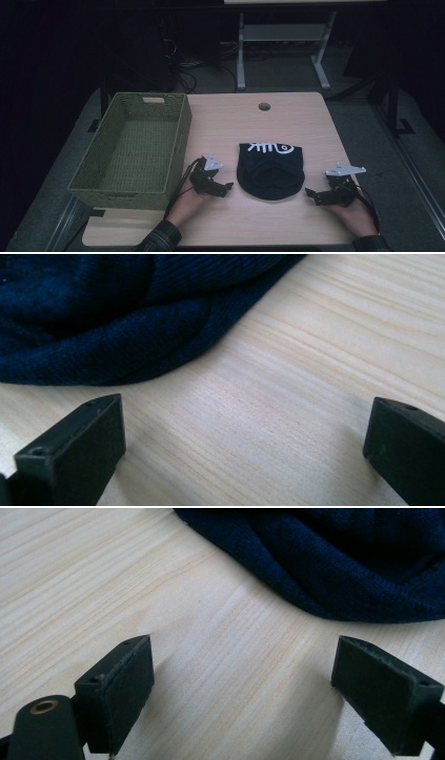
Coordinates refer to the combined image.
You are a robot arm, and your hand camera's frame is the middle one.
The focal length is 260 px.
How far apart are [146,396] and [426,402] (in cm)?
12.0

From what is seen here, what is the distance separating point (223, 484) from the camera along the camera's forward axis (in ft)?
0.33

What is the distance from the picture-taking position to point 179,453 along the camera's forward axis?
4.07 inches

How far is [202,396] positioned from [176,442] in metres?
0.02

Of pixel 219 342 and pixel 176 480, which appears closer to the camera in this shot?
pixel 176 480

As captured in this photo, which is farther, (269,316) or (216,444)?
(269,316)

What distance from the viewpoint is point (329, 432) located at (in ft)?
0.35

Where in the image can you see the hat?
(100,307)

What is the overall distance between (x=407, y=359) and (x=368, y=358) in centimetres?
1.8

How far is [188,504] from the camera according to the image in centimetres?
9.6

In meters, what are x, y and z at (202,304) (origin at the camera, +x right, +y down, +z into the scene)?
(-0.010, -0.036, 0.125)

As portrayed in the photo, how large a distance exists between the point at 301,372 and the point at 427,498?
2.58 inches

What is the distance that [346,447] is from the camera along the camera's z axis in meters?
0.10

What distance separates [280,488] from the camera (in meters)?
0.10

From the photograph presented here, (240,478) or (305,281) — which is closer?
(240,478)

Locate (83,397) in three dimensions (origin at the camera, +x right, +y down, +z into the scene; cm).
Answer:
(-6.6, 0.8, 12.3)

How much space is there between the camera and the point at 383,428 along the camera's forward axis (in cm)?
7.7

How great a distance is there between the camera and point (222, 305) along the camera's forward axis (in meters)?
0.13
